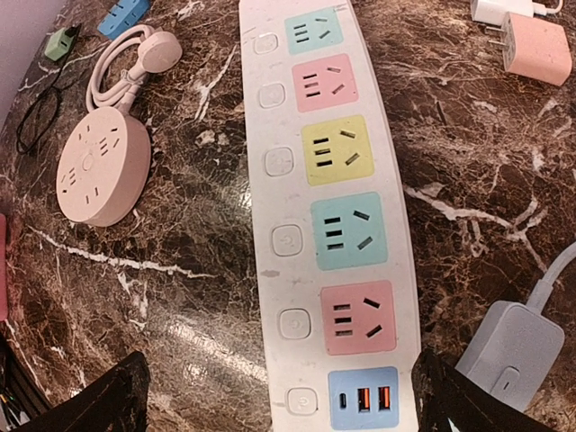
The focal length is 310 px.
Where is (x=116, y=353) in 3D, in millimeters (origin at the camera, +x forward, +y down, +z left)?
(216, 114, 137)

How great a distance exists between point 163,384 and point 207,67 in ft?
0.82

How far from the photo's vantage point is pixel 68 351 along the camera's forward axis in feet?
0.78

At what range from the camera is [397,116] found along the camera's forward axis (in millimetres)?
173

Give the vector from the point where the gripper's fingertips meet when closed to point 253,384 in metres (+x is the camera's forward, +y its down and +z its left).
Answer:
(0.083, 0.055, 0.017)

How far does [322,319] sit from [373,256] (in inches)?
1.51

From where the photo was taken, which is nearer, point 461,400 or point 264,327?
point 461,400

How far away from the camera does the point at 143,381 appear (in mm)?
89

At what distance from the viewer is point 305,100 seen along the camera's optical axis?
0.529 ft

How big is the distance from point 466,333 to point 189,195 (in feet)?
0.65

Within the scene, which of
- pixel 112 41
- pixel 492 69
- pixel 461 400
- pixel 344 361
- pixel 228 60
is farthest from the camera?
pixel 112 41

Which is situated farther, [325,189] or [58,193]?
[58,193]

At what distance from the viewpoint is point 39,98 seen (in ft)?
1.07

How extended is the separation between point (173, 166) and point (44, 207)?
19.9 cm

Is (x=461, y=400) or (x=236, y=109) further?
(x=236, y=109)

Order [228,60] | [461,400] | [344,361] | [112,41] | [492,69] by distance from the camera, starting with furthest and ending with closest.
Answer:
[112,41], [228,60], [492,69], [344,361], [461,400]

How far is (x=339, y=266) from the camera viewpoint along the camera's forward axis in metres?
0.14

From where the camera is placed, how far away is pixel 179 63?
239 mm

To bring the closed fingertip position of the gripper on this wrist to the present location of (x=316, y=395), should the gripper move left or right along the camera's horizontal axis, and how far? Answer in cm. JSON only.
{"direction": "right", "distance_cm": 1.8}

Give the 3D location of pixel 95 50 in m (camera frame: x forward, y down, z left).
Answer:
(0.299, -0.207, 0.230)

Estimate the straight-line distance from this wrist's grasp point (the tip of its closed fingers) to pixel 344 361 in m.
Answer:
0.05

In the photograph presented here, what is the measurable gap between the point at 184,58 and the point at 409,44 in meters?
0.18

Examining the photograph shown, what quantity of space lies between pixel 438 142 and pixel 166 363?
236mm

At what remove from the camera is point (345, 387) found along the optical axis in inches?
5.16

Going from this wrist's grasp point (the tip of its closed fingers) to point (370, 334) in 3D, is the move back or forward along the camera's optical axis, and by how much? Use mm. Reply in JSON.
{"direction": "forward", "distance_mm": 39}

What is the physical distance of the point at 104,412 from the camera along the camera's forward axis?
0.207 feet

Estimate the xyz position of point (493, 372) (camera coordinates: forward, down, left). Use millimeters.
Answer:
(111, 75, -103)
